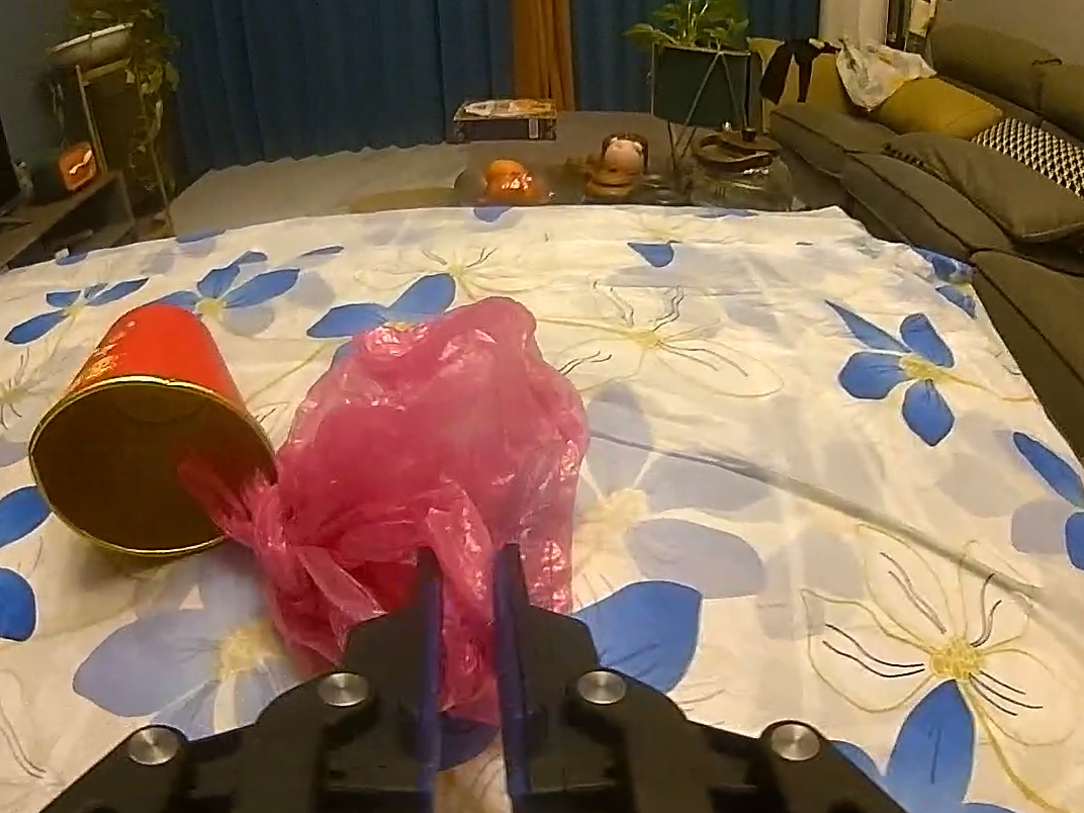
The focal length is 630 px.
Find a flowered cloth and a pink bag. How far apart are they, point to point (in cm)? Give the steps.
Flowered cloth: pixel (825, 465), depth ~ 19.7 cm
Pink bag: pixel (441, 455), depth ~ 13.4 cm
Offset in the image plane ~ 13.4 cm
Depth offset = 19.7 - 13.4 = 6.3 cm
Distance = sqrt(offset in the image plane**2 + depth offset**2) = sqrt(13.4**2 + 6.3**2) = 14.8 cm
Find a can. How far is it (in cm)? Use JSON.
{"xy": [148, 435], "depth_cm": 19.7}
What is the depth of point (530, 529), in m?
0.138
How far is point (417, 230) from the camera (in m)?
0.370
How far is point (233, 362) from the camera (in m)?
0.270
